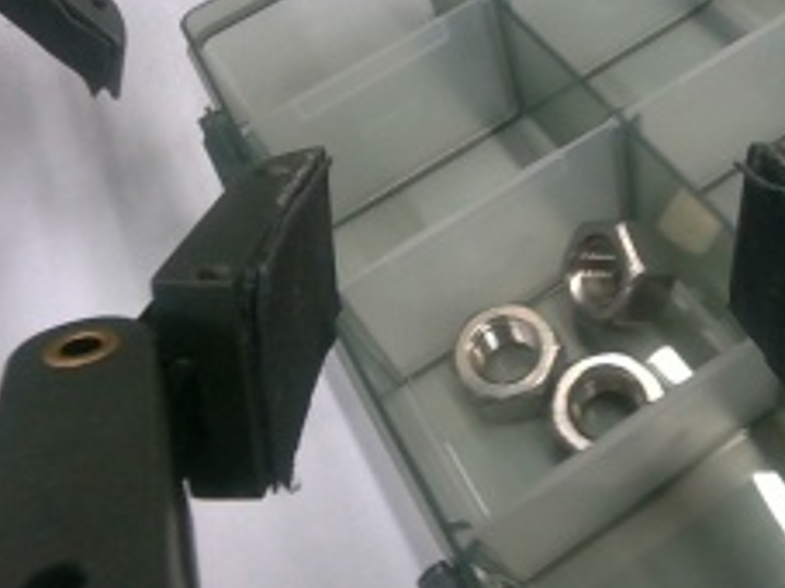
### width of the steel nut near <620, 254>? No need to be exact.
Looks like 2 cm.

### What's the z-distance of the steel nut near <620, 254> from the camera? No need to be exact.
Its depth is about 16 cm.

